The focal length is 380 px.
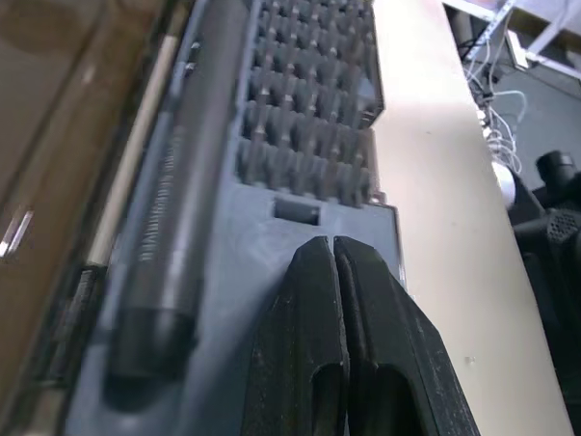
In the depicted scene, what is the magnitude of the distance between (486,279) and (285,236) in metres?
0.089

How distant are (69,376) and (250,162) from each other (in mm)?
70

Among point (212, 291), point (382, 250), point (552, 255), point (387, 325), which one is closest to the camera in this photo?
point (387, 325)

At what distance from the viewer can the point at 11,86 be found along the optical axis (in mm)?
109

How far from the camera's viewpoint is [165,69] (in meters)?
0.136

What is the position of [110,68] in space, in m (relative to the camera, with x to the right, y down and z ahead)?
(-0.059, -0.049, 0.124)

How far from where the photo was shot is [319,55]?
0.488 feet

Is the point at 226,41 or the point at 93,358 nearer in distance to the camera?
the point at 93,358

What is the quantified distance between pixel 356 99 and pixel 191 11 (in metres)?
0.074

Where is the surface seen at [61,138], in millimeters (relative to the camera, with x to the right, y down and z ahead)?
(-64, -22, 106)

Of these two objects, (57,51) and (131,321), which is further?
(57,51)

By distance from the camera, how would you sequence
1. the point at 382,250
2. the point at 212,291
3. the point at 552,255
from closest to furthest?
1. the point at 212,291
2. the point at 382,250
3. the point at 552,255

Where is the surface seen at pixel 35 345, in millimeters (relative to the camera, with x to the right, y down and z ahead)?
(-54, 27, 80)

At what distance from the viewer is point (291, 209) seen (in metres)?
0.111

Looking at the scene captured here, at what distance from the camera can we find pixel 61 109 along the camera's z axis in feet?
0.362

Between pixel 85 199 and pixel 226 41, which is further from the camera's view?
pixel 226 41

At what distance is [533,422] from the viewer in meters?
0.120

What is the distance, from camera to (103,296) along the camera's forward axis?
86mm

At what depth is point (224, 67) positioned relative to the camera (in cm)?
12.2

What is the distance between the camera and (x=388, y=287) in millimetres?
70

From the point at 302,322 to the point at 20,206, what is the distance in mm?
78

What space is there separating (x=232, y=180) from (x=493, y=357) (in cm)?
10.6

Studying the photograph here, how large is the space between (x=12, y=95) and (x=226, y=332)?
9.2 cm
